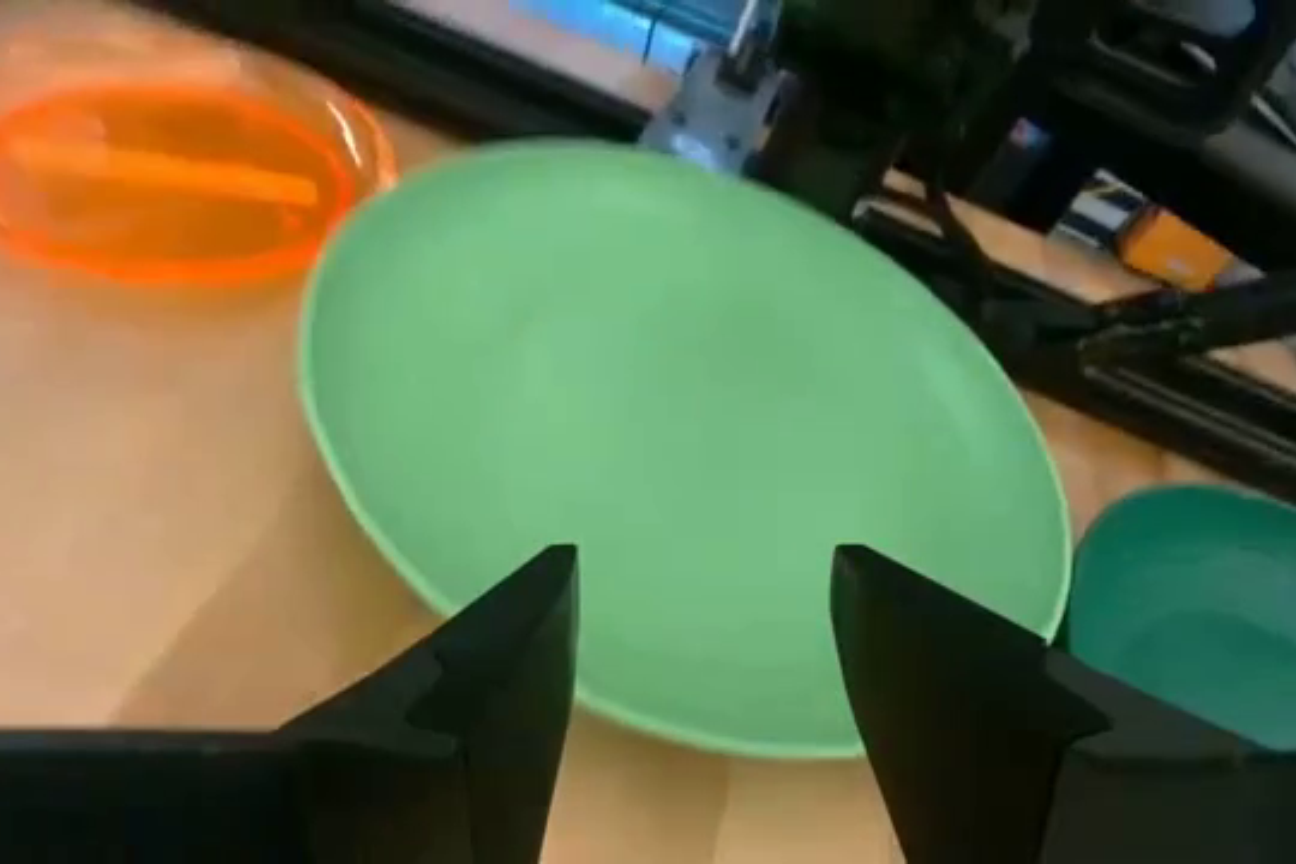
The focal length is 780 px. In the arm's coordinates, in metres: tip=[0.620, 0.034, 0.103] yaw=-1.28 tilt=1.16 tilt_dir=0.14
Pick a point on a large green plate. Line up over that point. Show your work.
Large green plate: at (632, 370)
Going straight down, the gripper lands at: (541, 817)
Error right in the image ≈ 0.018 m
Error up in the image ≈ 0.150 m
Image right, in the arm's axes = (cos(yaw), sin(yaw)) = (cos(-1.28), sin(-1.28)) = (0.287, -0.958)
Image up, in the arm's axes = (-sin(yaw), cos(yaw)) = (0.958, 0.287)
Move = error right × image right + error up × image up = 0.018 × (0.287, -0.958) + 0.150 × (0.958, 0.287) = (0.149, 0.026) m
Goal = tip + move = (0.620, 0.034) + (0.149, 0.026) = (0.769, 0.060) m
Distance to move = √(0.149² + 0.026²) = 0.151 m
Lined up to begin with (within 0.02 m)? 0.151 ≥ 0.02, so no
